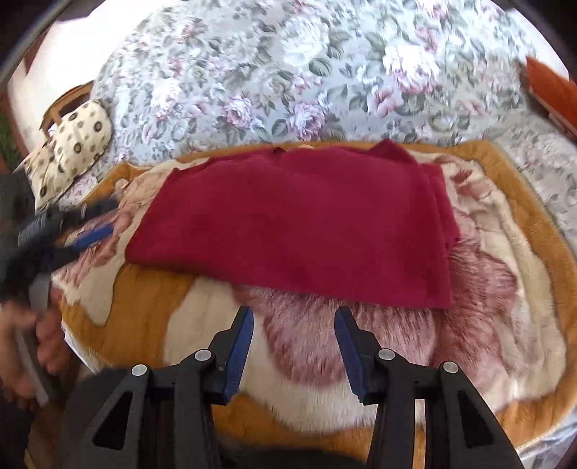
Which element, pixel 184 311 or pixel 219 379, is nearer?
pixel 219 379

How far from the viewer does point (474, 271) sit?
5.97 inches

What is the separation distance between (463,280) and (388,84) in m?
0.377

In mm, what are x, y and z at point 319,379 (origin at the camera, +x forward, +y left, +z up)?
(140, -21, -89)

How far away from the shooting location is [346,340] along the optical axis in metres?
0.091

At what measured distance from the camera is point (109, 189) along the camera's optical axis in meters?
0.477

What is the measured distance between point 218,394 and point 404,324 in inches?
5.54

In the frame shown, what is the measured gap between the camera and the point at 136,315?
196mm

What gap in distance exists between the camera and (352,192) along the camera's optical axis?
0.204 m

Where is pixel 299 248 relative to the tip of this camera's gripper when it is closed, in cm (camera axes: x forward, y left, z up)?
(3.6, -0.6, 4.0)

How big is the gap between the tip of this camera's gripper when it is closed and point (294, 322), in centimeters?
4.4

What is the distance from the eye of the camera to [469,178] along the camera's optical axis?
9.30 inches

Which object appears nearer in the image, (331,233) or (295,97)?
(331,233)

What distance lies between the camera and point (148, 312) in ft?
0.644

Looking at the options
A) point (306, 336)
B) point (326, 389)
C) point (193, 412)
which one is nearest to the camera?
point (193, 412)

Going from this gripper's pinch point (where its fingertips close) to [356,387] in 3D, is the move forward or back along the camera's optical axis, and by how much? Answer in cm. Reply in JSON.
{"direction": "back", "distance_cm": 5.9}

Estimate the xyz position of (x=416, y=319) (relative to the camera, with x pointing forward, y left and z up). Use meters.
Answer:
(0.147, -0.097, -0.051)

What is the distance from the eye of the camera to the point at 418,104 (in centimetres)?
29.7

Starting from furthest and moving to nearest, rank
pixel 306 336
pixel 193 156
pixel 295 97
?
pixel 193 156 > pixel 295 97 > pixel 306 336

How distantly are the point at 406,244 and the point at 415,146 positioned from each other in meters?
0.301

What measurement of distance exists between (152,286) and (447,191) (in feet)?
1.231

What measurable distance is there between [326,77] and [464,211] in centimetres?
34.7

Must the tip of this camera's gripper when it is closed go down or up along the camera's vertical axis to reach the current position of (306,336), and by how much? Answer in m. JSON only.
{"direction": "down", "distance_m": 0.026}

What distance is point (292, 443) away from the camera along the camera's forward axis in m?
0.113

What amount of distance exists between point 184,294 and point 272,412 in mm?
140

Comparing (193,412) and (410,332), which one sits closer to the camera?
(193,412)

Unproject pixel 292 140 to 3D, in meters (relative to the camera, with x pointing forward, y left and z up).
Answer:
(0.412, -0.005, 0.228)
